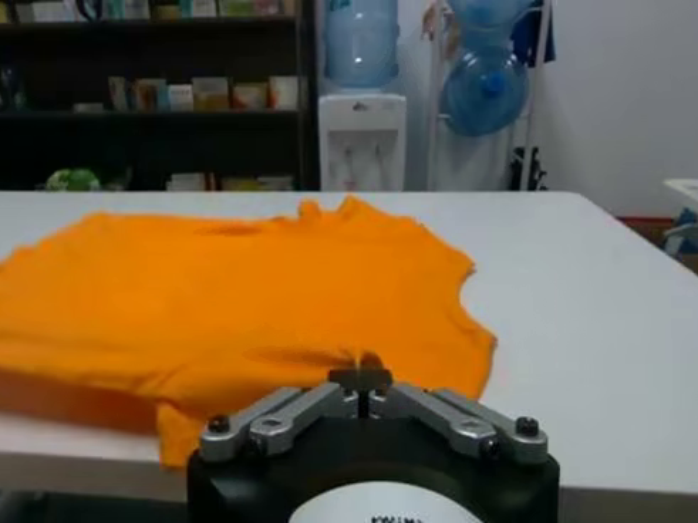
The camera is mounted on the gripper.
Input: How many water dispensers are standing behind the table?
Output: There is one water dispenser.
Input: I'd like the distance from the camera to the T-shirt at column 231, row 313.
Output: About 0.415 m.
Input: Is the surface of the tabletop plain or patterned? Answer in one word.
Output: Plain
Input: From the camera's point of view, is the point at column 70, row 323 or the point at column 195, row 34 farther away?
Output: The point at column 195, row 34.
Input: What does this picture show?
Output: A robot gripper is at the edge of a white table with an orange garment spread out on it, with a bookshelf and a water dispenser in the background.
